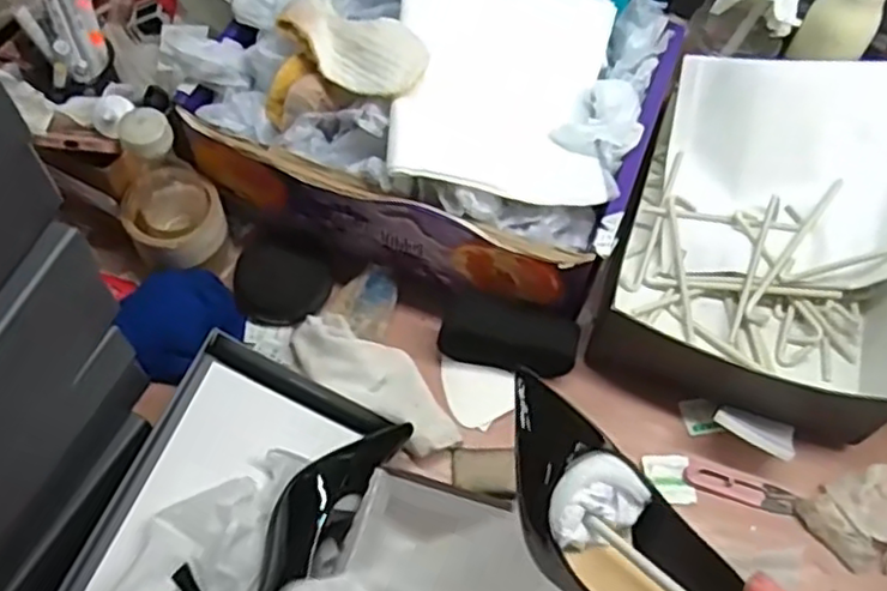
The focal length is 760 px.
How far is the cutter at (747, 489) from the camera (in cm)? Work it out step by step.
Edge pixels: (684, 469), (795, 507)
Real size parallel to the image plane ≈ 10.4 cm
Size in the image = √((795 - 684)² + (507 - 469)²) = 117 px
Depth = focal length · real size / size in the image = 760 · 10.4 / 117 = 67.6 cm
